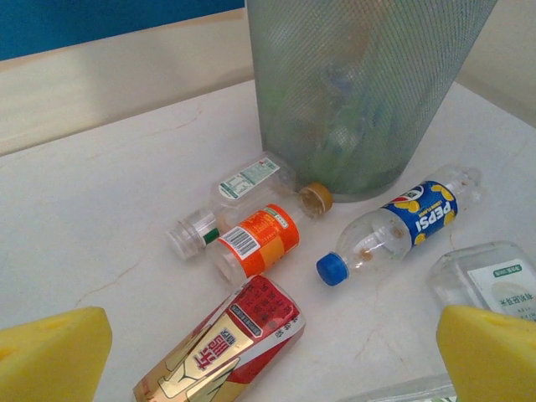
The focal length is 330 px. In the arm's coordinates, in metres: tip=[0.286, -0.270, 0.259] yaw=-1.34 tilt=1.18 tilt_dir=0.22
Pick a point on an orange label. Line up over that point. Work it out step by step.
Orange label: pixel (269, 234)
Where the gripper would land: below the picture
Offset right in the picture: about 0.001 m
Offset up in the picture: about 0.161 m
Picture right, in the arm's axes = (cos(yaw), sin(yaw)) = (cos(-1.34), sin(-1.34)) = (0.229, -0.973)
Picture up, in the arm's axes = (-sin(yaw), cos(yaw)) = (0.973, 0.229)
Move = offset right * picture right + offset up * picture up = 0.001 * (0.229, -0.973) + 0.161 * (0.973, 0.229) = (0.157, 0.036) m
Target = tip + move = (0.286, -0.270) + (0.157, 0.036) = (0.443, -0.234) m
Length of the move = sqrt(0.157^2 + 0.036^2) = 0.161 m
Lined up before moving (within 0.02 m)? 0.161 >= 0.02, so no
